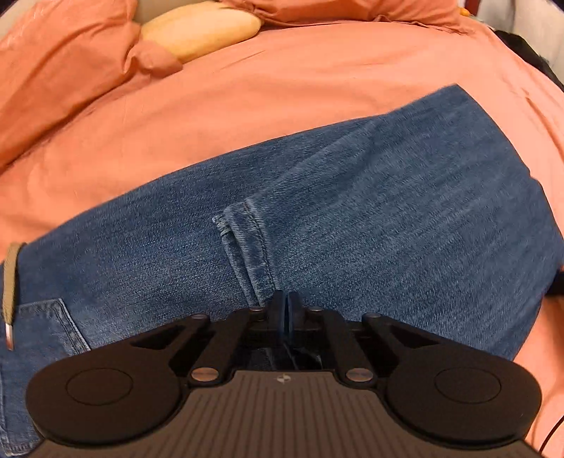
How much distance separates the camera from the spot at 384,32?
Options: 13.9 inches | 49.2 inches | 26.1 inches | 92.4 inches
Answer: 13.9 inches
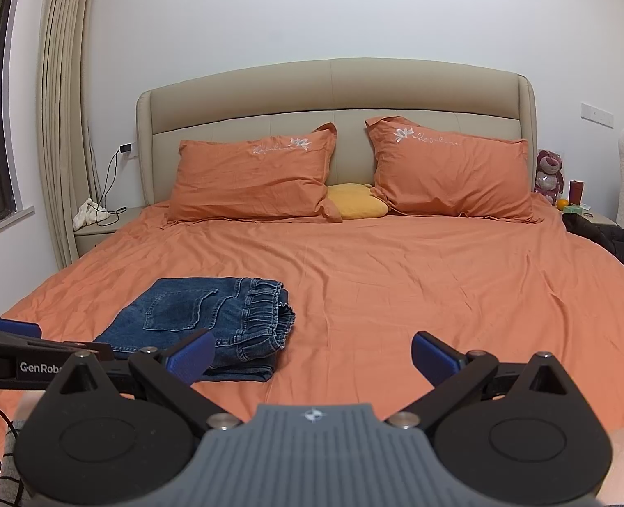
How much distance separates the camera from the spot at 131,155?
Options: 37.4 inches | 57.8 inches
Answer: 57.8 inches
